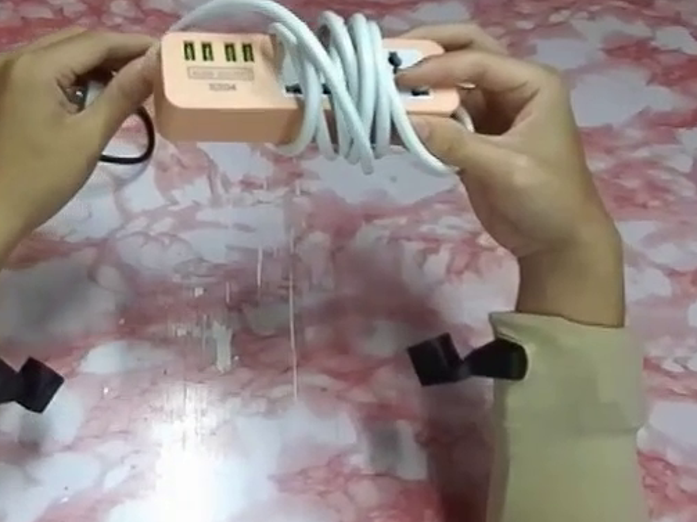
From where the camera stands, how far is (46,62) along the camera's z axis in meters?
0.35

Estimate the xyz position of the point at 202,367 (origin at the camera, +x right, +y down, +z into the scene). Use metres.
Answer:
(-0.107, 0.078, 0.530)

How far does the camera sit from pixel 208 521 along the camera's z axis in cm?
48.4

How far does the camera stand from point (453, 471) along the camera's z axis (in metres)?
0.55

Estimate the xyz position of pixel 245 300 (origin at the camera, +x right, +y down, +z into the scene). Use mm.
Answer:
(-79, 31, 565)

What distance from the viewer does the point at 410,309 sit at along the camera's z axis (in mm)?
601

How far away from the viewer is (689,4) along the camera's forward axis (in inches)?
34.24

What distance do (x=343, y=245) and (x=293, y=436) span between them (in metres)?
0.16

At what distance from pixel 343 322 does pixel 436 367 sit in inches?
5.54

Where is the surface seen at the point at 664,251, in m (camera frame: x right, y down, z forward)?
(0.259, -0.010, 0.692)

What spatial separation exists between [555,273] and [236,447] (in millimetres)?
236

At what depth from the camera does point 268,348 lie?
55.1 centimetres

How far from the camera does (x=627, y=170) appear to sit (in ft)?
2.39

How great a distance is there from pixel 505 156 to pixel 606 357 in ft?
0.40

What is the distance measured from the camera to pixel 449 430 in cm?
56.0

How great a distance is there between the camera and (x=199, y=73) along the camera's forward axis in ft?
1.17
